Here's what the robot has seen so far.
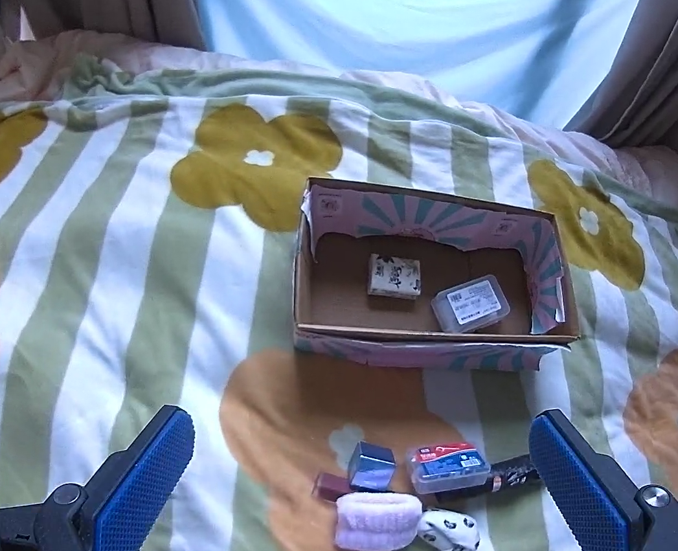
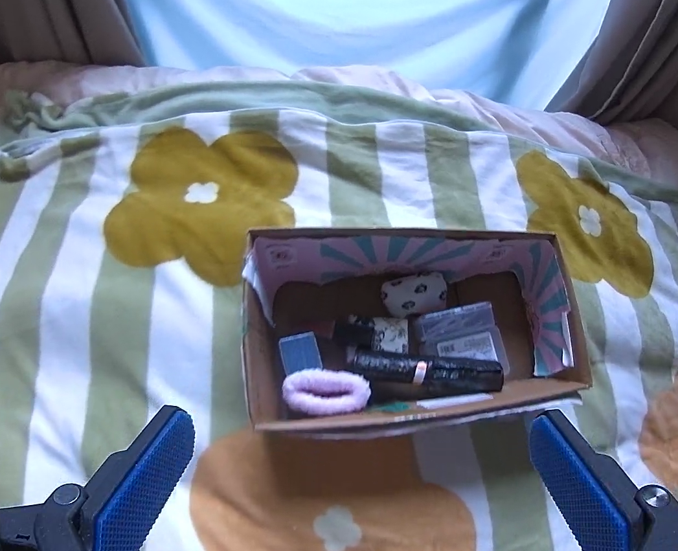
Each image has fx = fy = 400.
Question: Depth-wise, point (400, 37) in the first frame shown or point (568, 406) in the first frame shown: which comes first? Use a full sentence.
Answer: Comparing point (400, 37) in the first frame shown with point (568, 406) in the first frame shown, the nearer to the camera is point (568, 406) in the first frame shown.

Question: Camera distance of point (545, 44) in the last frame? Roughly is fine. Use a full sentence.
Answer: From the lens, point (545, 44) in the last frame is about 771 mm away.

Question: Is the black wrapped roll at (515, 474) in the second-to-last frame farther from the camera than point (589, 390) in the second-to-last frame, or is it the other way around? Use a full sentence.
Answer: Depth comparison of the black wrapped roll at (515, 474) in the second-to-last frame and point (589, 390) in the second-to-last frame: the farther is point (589, 390) in the second-to-last frame.

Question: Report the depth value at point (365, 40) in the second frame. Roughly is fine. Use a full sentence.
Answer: By my estimate, point (365, 40) in the second frame is 809 mm from the camera.

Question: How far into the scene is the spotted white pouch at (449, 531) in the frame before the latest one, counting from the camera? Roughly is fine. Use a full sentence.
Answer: The camera's distance to the spotted white pouch at (449, 531) in the frame before the latest one comes out to 314 mm.

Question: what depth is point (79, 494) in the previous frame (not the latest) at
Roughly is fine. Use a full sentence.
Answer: Point (79, 494) in the previous frame (not the latest) appears at a camera distance of 63 mm.

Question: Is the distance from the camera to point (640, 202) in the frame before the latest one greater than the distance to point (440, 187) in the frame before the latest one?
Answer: Yes

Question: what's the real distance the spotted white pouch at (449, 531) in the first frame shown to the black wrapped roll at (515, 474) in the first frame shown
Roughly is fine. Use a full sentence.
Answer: Measured in 3D, the distance from the spotted white pouch at (449, 531) in the first frame shown to the black wrapped roll at (515, 474) in the first frame shown is 100 mm.

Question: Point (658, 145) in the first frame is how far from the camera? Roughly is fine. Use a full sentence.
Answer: Seen from the camera, point (658, 145) in the first frame lies at a depth of 823 mm.

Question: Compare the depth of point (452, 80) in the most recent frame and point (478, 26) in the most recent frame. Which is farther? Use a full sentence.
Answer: Seen from the camera, of point (452, 80) in the most recent frame and point (478, 26) in the most recent frame the further one is point (452, 80) in the most recent frame.

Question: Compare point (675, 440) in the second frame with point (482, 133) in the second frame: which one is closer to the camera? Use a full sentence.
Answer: Looking at point (675, 440) in the second frame and point (482, 133) in the second frame, the camera sits closer to point (675, 440) in the second frame.

